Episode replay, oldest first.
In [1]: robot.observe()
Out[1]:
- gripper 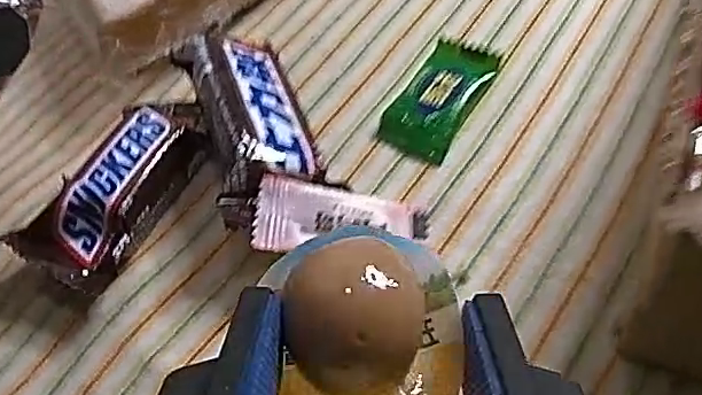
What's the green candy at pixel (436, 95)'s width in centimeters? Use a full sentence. The green candy at pixel (436, 95) is approximately 2.3 centimeters in width.
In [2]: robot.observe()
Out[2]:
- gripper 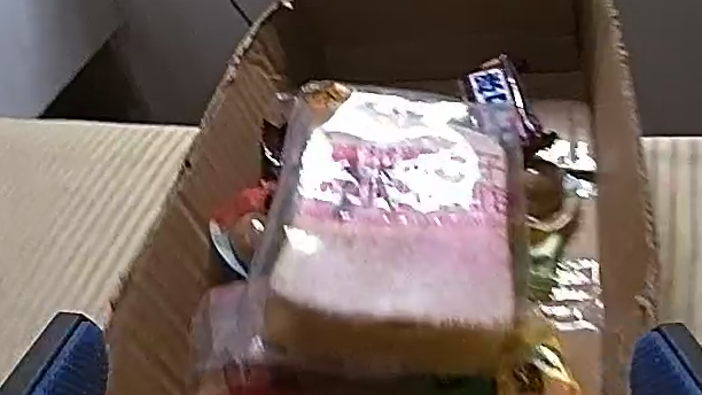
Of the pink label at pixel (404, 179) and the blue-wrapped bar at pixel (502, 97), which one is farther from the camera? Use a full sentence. Comparing the blue-wrapped bar at pixel (502, 97) with the pink label at pixel (404, 179), the object at greater depth is the blue-wrapped bar.
